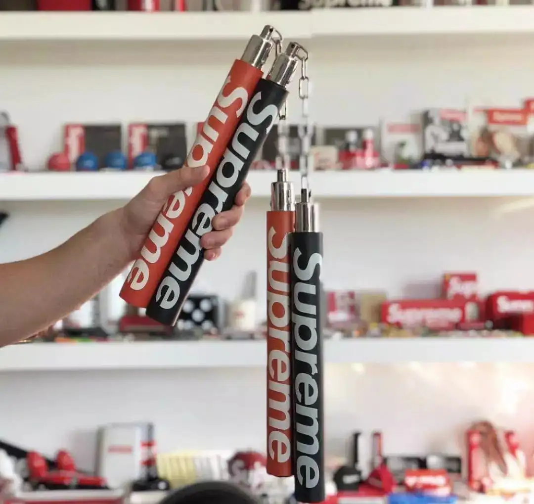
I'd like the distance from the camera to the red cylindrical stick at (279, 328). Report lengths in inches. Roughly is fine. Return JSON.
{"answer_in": 38}
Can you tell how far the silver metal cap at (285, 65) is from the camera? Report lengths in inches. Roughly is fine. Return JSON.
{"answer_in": 38}
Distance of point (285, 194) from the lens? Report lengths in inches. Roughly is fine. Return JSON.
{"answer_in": 39}
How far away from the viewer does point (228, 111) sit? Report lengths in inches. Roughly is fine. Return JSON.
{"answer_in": 39}
